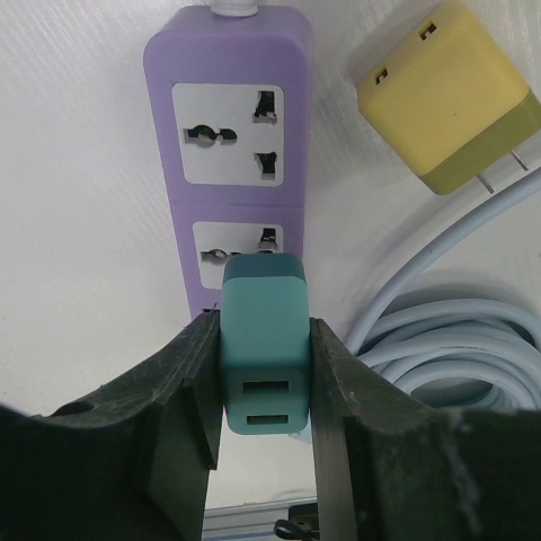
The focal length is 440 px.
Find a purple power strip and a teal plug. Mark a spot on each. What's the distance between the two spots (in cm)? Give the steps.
Purple power strip: pixel (203, 47), depth ≈ 12.4 cm
Teal plug: pixel (266, 315), depth ≈ 12.9 cm
Offset across the image ≈ 7.8 cm
Depth offset = 12.9 − 12.4 = 0.5 cm
Total distance = √(offset across the image² + depth offset²) = √(7.8² + 0.5²) = 7.8 cm
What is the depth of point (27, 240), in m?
0.22
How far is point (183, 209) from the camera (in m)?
0.16
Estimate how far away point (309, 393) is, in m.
0.13
